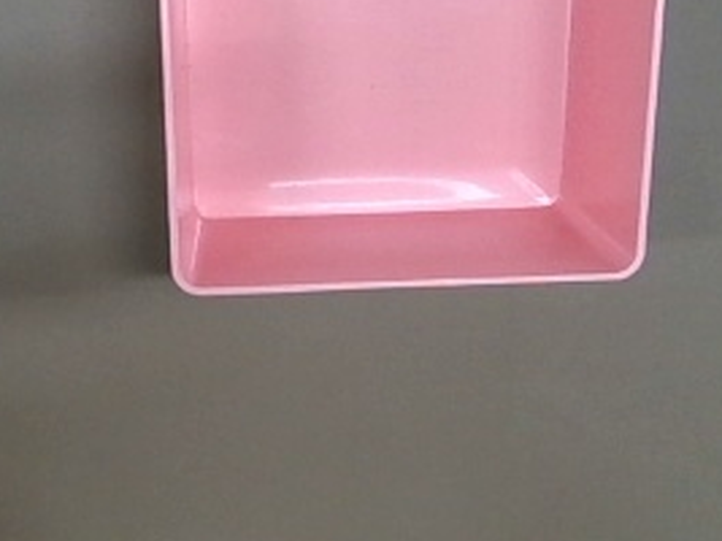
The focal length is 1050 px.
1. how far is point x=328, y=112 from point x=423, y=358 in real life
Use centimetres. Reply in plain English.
The 3D distance between point x=423, y=358 and point x=328, y=112 comes to 16.9 centimetres.
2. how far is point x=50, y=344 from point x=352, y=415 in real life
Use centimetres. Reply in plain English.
The 3D distance between point x=352, y=415 and point x=50, y=344 comes to 19.6 centimetres.
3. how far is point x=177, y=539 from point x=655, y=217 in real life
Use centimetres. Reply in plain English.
The 3D distance between point x=655, y=217 and point x=177, y=539 comes to 36.4 centimetres.
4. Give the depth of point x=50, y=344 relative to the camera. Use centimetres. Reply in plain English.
Point x=50, y=344 has a depth from the camera of 63.2 centimetres.
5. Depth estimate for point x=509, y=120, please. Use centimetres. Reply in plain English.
The camera sees point x=509, y=120 at a depth of 62.2 centimetres.
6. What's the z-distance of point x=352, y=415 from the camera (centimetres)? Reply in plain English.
The camera is separated from point x=352, y=415 by 67.7 centimetres.
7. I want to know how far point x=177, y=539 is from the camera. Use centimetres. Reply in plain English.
The depth of point x=177, y=539 is 69.1 centimetres.
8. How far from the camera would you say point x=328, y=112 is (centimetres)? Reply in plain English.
The distance between the camera and point x=328, y=112 comes out to 60.6 centimetres.
